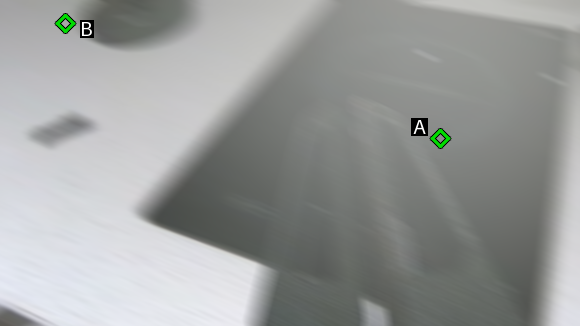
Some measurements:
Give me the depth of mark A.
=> roughly 18.0 inches
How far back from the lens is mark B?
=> roughly 26.1 inches
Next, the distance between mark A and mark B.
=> roughly 19.4 inches
